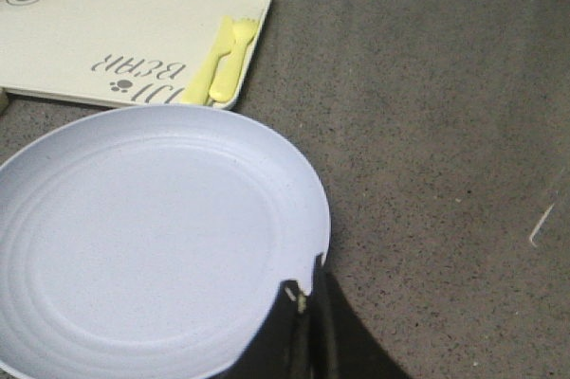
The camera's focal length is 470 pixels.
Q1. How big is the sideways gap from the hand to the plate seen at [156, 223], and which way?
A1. left by 0.106 meters

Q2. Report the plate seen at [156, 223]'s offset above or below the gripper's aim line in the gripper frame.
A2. down by 0.069 meters

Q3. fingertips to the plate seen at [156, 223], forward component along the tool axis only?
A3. 0.201 meters

